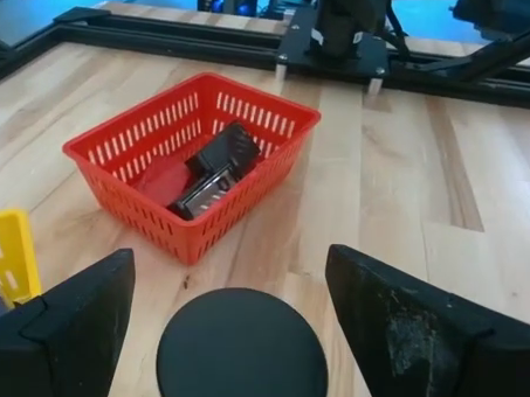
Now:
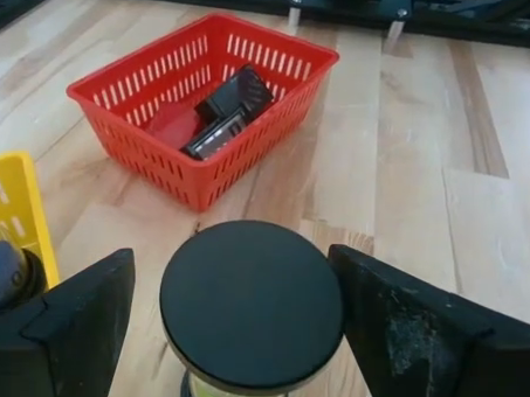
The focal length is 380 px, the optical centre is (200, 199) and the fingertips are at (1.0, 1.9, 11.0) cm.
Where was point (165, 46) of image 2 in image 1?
[157, 103]
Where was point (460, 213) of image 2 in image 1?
[438, 265]
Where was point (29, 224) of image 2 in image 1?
[22, 278]
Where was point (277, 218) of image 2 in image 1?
[264, 272]
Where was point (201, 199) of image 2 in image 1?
[190, 253]
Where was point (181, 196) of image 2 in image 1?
[171, 250]
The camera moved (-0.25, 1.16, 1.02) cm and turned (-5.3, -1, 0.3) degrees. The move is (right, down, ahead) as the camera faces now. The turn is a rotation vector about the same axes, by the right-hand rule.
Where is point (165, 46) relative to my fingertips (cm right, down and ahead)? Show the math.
Same point in image 1: (157, 103)
Lens distortion: small, but there's too little parallax to triangulate reliably
Depth by eye ~ 27.8 cm
Right of the camera = (x - centre x) * depth / focal length = (165 - 200) * 27.8 / 380 = -2.6 cm
Down from the camera = (y - centre y) * depth / focal length = (46 - 199) * 27.8 / 380 = -11.2 cm
From the fingertips = (right, down, depth) - fingertips = (-2.6, -11.2, 27.8) - (1.0, 1.9, 11.0) = (-3.6, -13.1, 16.8) cm
Would the fingertips close on that exact spot? no
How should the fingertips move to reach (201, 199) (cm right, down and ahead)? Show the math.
Same point in image 1: (190, 253)
Lens distortion: small
Without the rotation = (190, 253) rotated by (5.3, 1, -0.3) degrees = (197, 218)
Parallax in y = 218 - 199 = 19 px
Pixels from centre = 218 - 199 = 19 px
Depth = (focal length * move down - pixels from centre * move ahead) / parallax = (380 * 1.16 - 19 * 1.02) / 19 = (440.8 - 19.38) / 19 = 421.42 / 19 = 22.2 cm
Right of the camera = (x - centre x) * depth / focal length = (201 - 200) * 22.2 / 380 = 0.1 cm
Down from the camera = (y - centre y) * depth / focal length = (199 - 199) * 22.2 / 380 = 0.0 cm
From the fingertips = (right, down, depth) - fingertips = (0.1, 0.0, 22.2) - (1.0, 1.9, 11.0) = (-0.9, -1.9, 11.2) cm
Would the fingertips close on that exact spot? no
